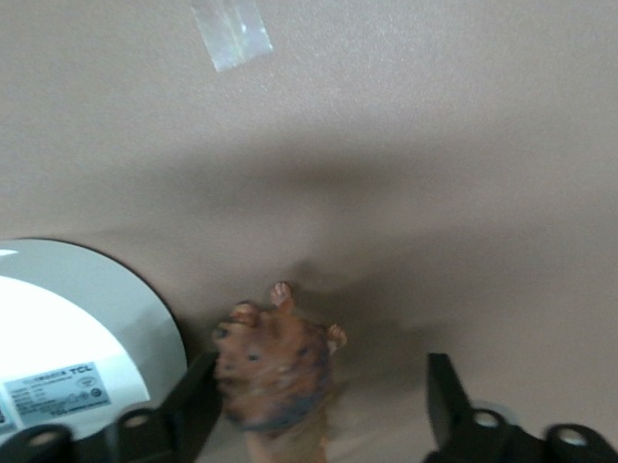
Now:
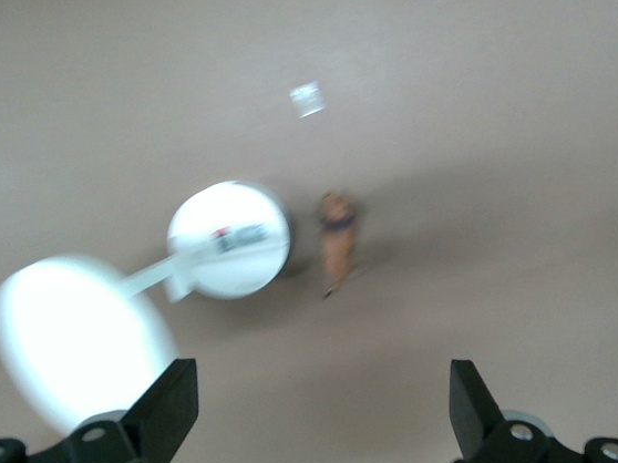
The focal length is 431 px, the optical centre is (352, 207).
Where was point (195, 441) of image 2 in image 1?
out of view
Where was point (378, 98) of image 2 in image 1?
[417, 26]
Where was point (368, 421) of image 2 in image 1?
out of view
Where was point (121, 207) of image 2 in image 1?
out of view
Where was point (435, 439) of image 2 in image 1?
out of view
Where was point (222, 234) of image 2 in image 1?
out of view
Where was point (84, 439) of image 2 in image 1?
on the gripper
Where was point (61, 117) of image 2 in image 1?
out of view
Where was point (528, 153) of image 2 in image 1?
out of view
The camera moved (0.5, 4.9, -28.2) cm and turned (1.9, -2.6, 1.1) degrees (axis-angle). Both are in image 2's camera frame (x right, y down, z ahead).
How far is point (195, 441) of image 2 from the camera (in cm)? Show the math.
Match in image 1: out of view, so can't triangulate
Depth by eye ≈ 51.6 cm
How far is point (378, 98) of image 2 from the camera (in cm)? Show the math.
Match in image 1: (417, 26)
Lens distortion: small
Without the rotation = (417, 26) rotated by (-1.9, 2.6, -1.1) degrees = (433, 40)
Shift in y = 40 - 98 = -58 px
Pixels from centre = 40 - 207 = -167 px
Depth = (focal length · move down - pixels from centre · move ahead) / shift = (431 · 4.9 - (-167) · (-28.2)) / (-58) = (2111.9 - 4709.4) / (-58) = -2597.5 / (-58) = 44.8 cm
